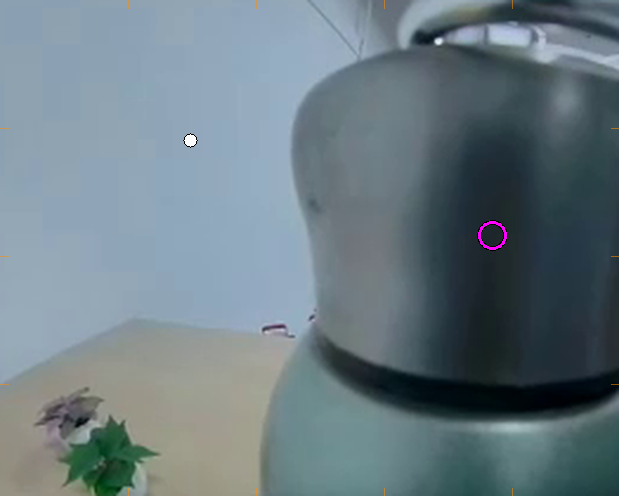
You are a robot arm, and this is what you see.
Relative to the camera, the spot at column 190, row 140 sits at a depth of 1.39m.
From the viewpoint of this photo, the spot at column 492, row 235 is 0.08m away.
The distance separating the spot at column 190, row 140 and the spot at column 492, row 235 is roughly 1.45m.
